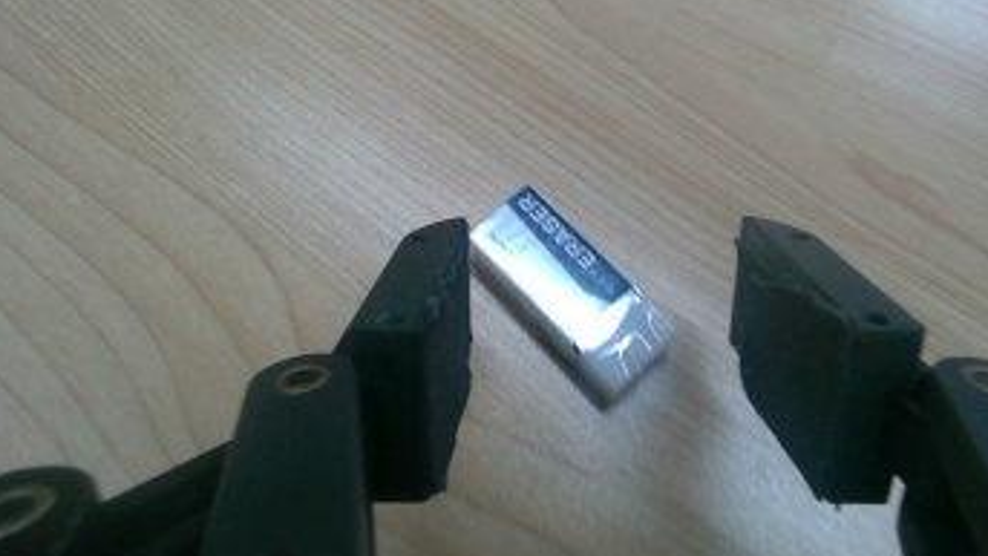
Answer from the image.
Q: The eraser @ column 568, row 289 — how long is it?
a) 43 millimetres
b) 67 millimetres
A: a
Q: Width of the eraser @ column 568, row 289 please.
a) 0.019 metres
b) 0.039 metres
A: a
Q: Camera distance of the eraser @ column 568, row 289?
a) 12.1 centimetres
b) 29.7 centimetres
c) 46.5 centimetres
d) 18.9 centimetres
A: a
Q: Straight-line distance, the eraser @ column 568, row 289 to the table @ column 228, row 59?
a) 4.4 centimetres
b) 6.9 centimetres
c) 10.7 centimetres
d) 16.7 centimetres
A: c
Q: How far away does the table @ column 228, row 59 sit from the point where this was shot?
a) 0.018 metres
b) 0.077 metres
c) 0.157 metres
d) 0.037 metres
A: c
